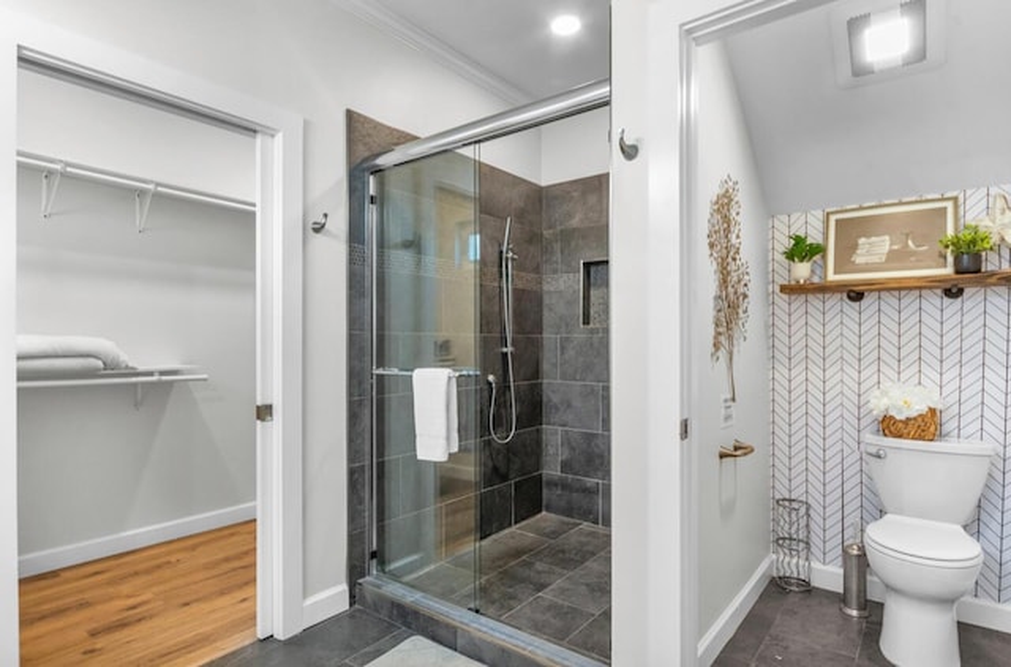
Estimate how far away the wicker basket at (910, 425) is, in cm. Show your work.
Edges: (878, 424), (940, 424)
Actual size ≈ 26.8 cm
Size in pixels = 940 - 878 = 62 px
Focal length ≈ 550 px
Depth = focal length * actual size / size in pixels = 550 * 26.8 / 62 = 237.7 cm
